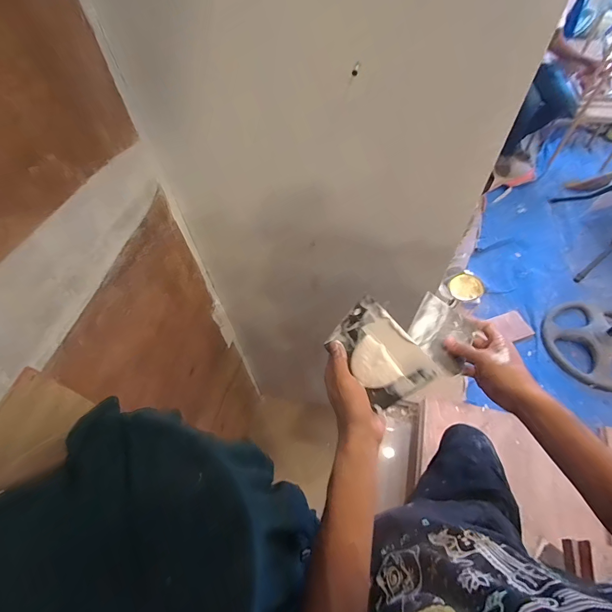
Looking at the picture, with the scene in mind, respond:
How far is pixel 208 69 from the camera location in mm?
543

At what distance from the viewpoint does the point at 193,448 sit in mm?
335

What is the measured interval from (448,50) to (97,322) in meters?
0.624

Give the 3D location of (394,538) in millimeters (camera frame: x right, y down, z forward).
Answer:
(118, 310, 456)

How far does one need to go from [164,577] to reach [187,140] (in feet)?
1.955

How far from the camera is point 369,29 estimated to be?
0.484m

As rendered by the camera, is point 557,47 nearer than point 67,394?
No

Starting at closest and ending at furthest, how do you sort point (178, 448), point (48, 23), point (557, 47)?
point (178, 448) < point (48, 23) < point (557, 47)

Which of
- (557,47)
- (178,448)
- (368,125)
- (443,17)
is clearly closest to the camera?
(178,448)

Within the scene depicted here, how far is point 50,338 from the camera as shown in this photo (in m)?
0.448

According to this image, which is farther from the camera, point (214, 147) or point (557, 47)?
point (557, 47)

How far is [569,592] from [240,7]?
754mm

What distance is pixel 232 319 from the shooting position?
3.306 feet

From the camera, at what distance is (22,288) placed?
40.5 cm

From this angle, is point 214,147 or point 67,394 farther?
point 214,147

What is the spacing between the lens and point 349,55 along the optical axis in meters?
0.515

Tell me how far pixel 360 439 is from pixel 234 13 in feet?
2.013

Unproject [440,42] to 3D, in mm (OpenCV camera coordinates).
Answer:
(176, -344, 448)

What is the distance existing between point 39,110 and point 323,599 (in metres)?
0.610

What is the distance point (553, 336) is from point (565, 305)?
0.646ft

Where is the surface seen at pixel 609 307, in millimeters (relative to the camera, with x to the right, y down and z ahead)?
(1556, 9, 1758)

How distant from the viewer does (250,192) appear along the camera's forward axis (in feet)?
2.133

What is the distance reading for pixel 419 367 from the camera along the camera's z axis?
1.299ft
